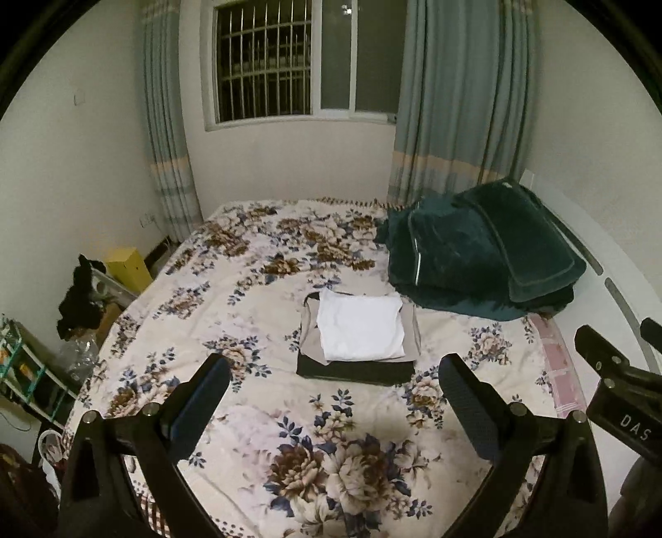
How far from the camera would you say the white folded garment near (x=359, y=329) is? approximately 59 cm
From the camera, how far is the floral bedspread near (x=257, y=315)? approximately 82 cm
Which is at a greater distance from the camera, the yellow box near (x=128, y=269) or the surface at (x=408, y=245)? the yellow box near (x=128, y=269)
In this picture, how far from the camera is the surface at (x=244, y=280)? approximately 95 cm
How far from the camera would you say the surface at (x=335, y=296) is? approximately 68 cm
Estimate how far from the lens the surface at (x=266, y=438) is. approximately 52 cm
